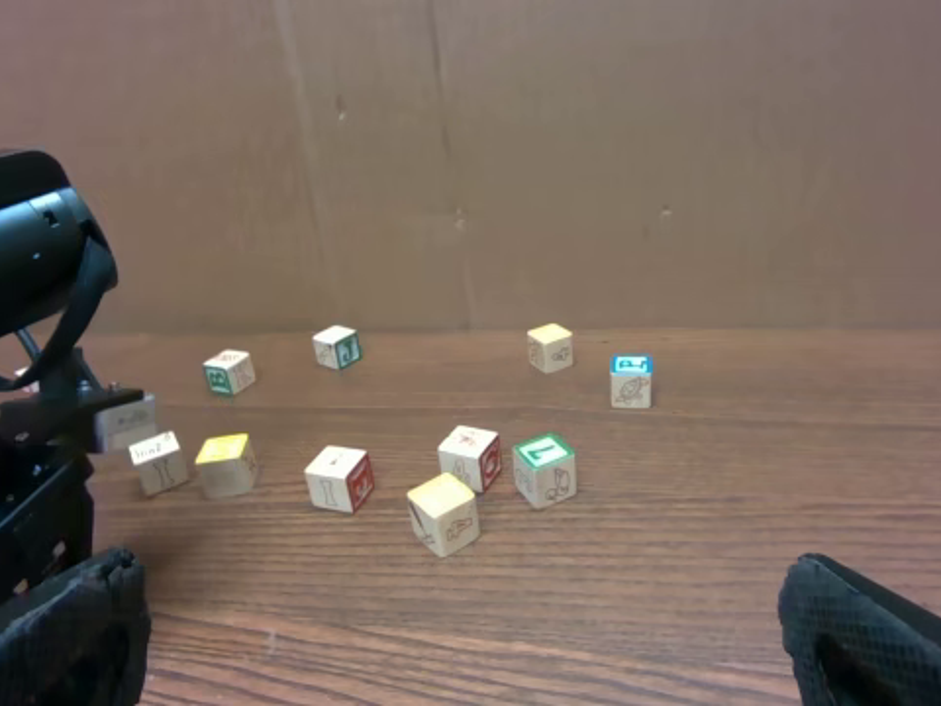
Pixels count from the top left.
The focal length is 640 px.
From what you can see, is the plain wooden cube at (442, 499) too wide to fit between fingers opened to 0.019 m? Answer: yes
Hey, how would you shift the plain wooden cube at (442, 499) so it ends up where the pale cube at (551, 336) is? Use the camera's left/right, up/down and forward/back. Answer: 0.084 m to the right, 0.097 m up, 0.189 m forward
